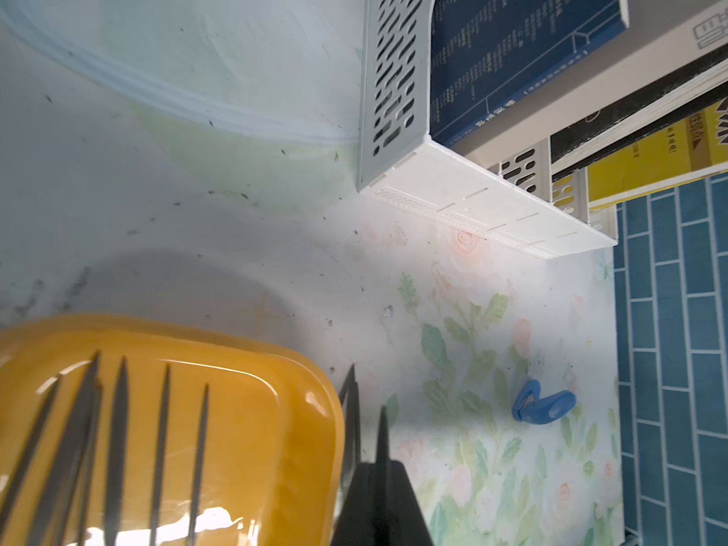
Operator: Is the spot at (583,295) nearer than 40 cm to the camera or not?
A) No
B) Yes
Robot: A
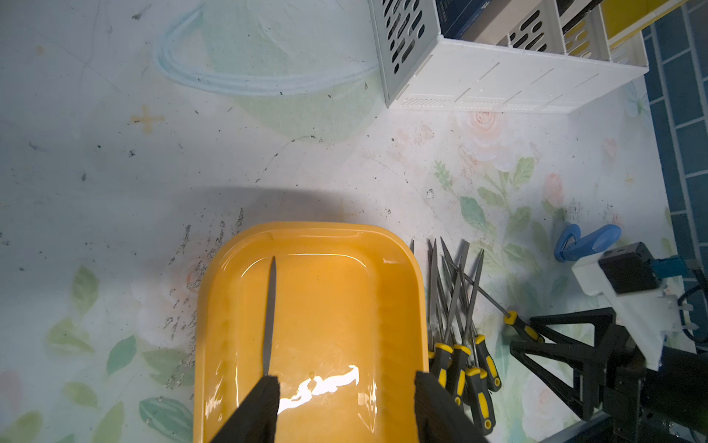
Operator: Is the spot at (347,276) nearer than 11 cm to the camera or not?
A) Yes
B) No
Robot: B
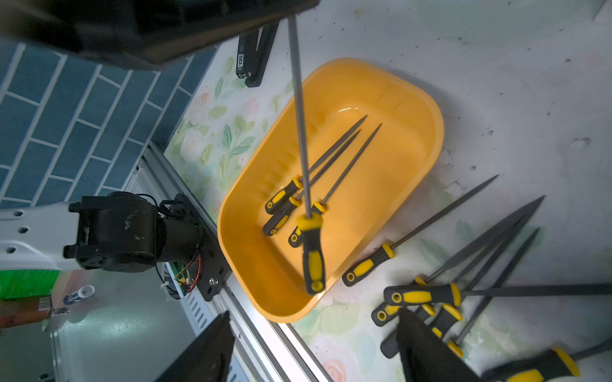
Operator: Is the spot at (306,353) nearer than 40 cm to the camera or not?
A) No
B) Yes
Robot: B
